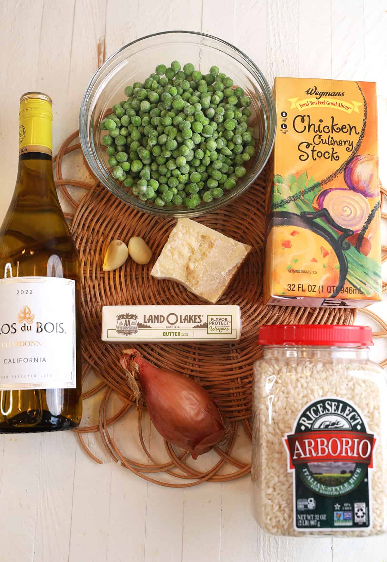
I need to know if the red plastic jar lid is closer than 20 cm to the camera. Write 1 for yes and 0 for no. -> 0
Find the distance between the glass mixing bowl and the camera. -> 62.0 cm
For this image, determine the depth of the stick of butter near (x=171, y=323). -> 57.1 cm
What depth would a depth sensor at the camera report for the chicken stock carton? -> 56.2 cm
